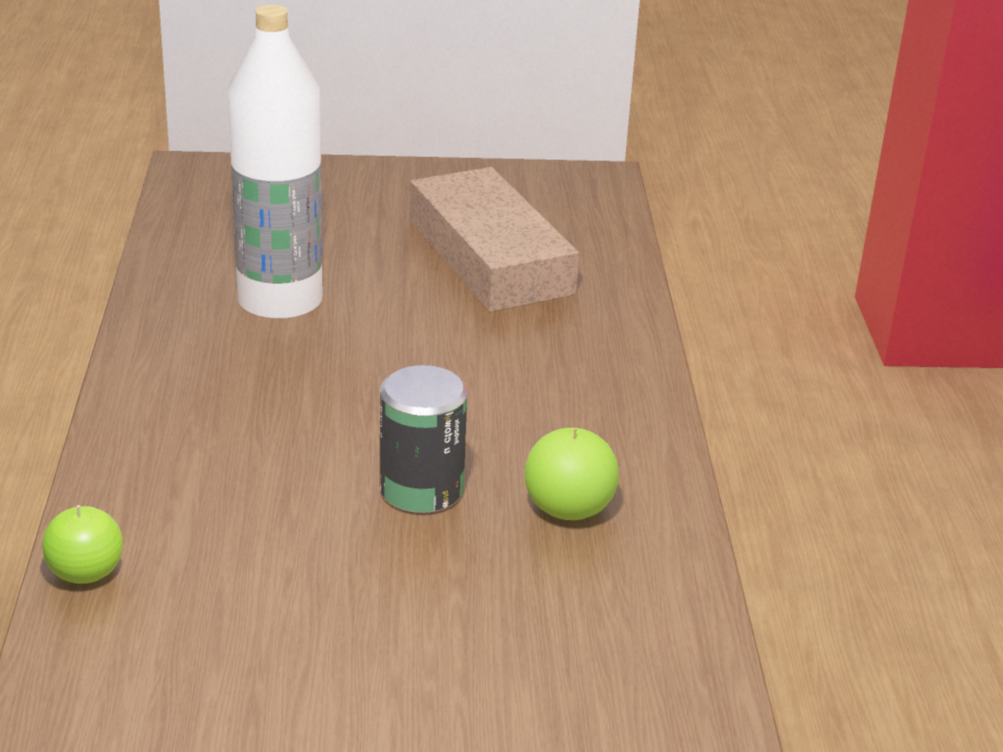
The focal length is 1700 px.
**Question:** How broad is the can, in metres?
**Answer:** 0.07m

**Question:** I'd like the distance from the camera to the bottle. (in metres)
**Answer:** 1.65m

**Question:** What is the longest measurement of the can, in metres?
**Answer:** 0.13m

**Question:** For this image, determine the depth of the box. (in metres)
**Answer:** 1.79m

